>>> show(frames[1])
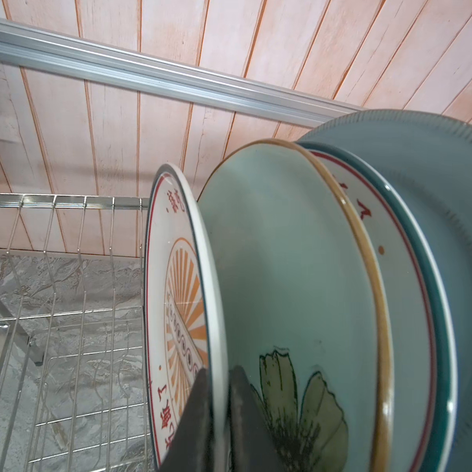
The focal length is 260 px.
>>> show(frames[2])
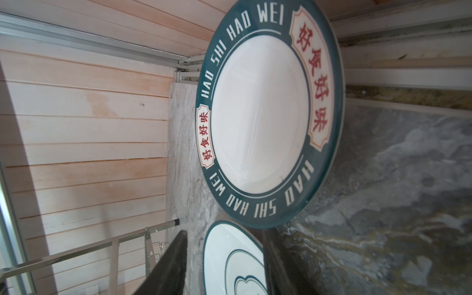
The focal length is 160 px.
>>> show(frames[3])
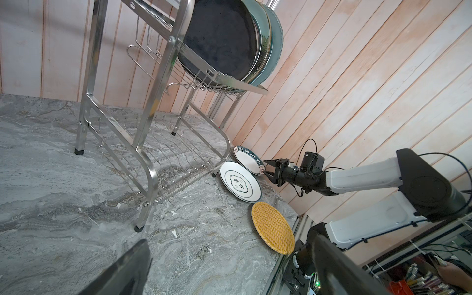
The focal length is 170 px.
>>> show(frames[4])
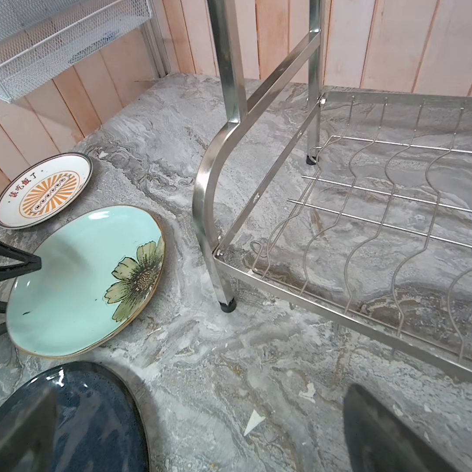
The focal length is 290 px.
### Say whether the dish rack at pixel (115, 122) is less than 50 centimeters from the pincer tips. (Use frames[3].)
Yep.

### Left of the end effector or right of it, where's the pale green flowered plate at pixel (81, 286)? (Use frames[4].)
Left.

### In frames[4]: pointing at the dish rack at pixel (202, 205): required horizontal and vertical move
Right 0.5 centimeters / up 1.0 centimeters.

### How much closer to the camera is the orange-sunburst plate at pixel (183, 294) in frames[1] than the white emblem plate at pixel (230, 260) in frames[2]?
5.3 centimeters.

